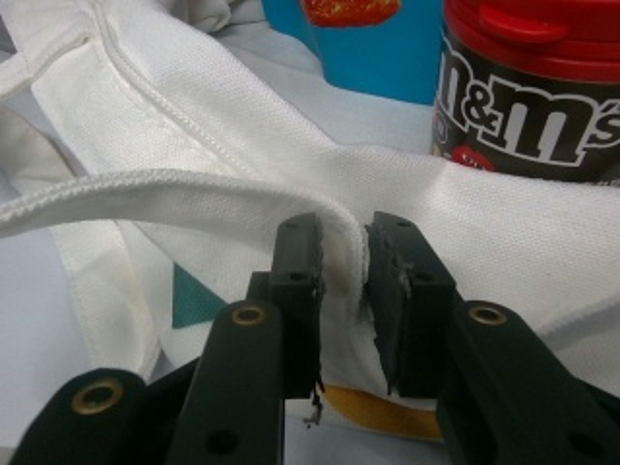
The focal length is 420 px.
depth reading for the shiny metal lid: not in this picture
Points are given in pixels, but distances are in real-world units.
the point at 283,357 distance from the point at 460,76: 77 millimeters
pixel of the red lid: 591,47
